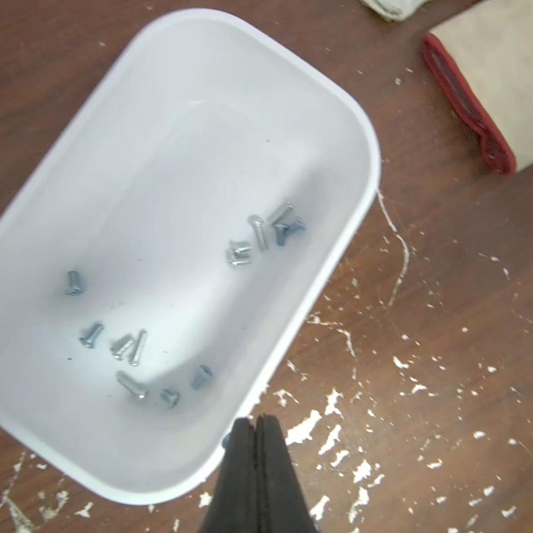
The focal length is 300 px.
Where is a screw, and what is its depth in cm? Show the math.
Position in the image: (136, 387)
Endpoints: (117, 372), (145, 395)
Apparent size = √((145 - 117)² + (395 - 372)²) = 36 px
Real size ≈ 2.5 cm
Depth = focal length × real size / apparent size = 300 × 2.5 / 36 = 20.8 cm
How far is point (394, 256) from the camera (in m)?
0.236
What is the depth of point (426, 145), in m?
0.246
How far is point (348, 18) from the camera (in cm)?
25.2
